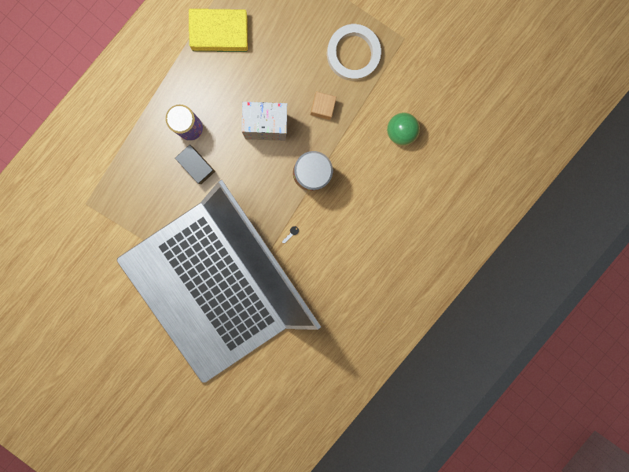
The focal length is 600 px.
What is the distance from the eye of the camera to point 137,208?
1235 mm

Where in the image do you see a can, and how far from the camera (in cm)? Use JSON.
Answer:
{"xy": [312, 171], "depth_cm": 114.4}

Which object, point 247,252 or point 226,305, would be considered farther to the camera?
point 226,305

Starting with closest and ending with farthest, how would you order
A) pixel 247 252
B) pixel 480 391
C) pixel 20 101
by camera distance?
pixel 480 391 → pixel 247 252 → pixel 20 101

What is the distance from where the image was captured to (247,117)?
3.635 feet

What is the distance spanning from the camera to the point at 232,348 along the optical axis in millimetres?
1250

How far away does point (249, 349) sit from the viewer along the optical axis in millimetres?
1253

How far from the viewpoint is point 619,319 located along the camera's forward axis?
2050 mm

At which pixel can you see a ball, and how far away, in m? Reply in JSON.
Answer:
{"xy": [403, 129], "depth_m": 1.198}

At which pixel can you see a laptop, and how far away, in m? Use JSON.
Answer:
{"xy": [215, 285], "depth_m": 1.241}

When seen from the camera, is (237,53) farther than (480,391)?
Yes

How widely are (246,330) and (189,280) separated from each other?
0.156 meters

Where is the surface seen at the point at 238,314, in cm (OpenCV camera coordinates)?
(-15.8, 16.3, 124.8)

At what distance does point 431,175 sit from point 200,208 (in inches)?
19.29

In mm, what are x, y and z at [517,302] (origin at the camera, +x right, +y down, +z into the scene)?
(348, 114, 1028)

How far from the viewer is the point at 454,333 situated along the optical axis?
45.63 inches

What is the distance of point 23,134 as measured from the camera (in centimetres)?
189.2

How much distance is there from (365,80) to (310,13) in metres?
0.177

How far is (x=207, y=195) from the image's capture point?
3.790ft

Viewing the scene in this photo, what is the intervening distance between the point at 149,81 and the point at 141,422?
71.0cm

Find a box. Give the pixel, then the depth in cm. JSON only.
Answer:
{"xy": [264, 120], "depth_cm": 111.0}
